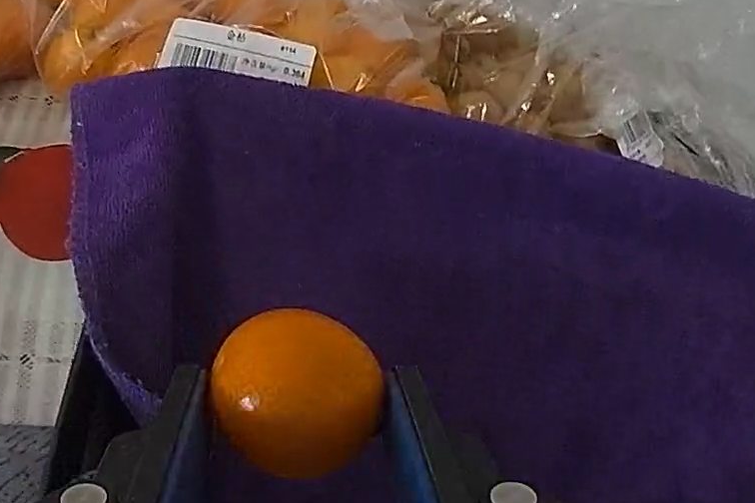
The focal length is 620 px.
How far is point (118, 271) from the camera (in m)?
0.144
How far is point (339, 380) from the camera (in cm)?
10.8
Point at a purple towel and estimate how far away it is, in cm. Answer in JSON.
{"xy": [556, 292], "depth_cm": 20.5}
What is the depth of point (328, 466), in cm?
10.7
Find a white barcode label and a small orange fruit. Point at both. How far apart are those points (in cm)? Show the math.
White barcode label: pixel (242, 55), depth: about 21.5 cm
Small orange fruit: pixel (297, 394), depth: about 10.4 cm
Offset across the image: about 9.3 cm
Depth offset = 21.5 - 10.4 = 11.1 cm
Straight-line distance = sqrt(offset across the image^2 + depth offset^2) = sqrt(9.3^2 + 11.1^2) = 14.5 cm
